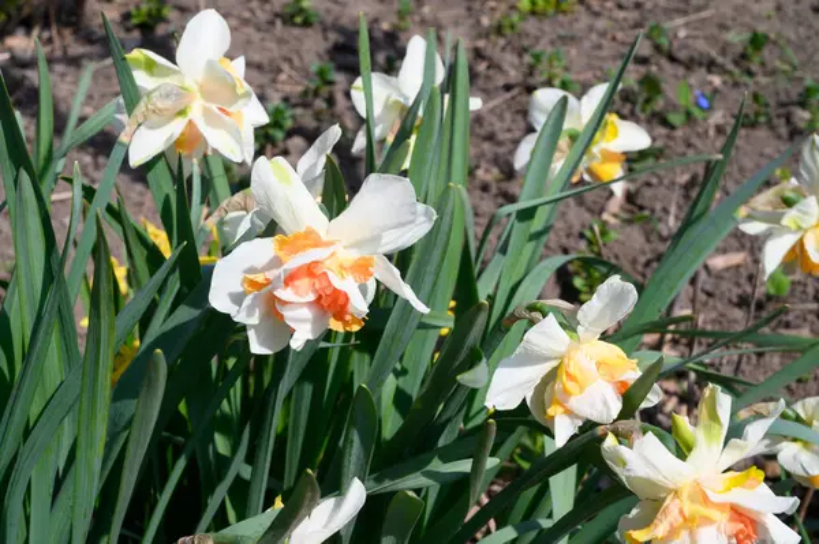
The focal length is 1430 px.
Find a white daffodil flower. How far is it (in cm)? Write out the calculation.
Position in the image: (317, 258)
Edges: (224, 312), (415, 201)
Apparent span = √((415 − 224)² + (312 − 201)²) = 221 px
True span ≈ 8.7 cm
Distance from the camera = focal length × true span ÷ apparent span = 1430 × 8.7 ÷ 221 = 56.3 cm
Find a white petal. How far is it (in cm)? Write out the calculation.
Position in the image: (377, 214)
Edges: (341, 243), (411, 184)
Apparent span = √((411 − 341)² + (243 − 184)²) = 92 px
True span ≈ 3.6 cm
Distance from the camera = focal length × true span ÷ apparent span = 1430 × 3.6 ÷ 92 = 56.0 cm
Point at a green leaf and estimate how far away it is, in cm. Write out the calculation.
Position in the image: (692, 251)
Edges: (621, 346), (793, 145)
Apparent span = √((793 − 621)² + (346 − 145)²) = 265 px
True span ≈ 13.6 cm
Distance from the camera = focal length × true span ÷ apparent span = 1430 × 13.6 ÷ 265 = 73.4 cm
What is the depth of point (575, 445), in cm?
57.4
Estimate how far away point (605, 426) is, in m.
0.572
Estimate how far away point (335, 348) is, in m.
0.683
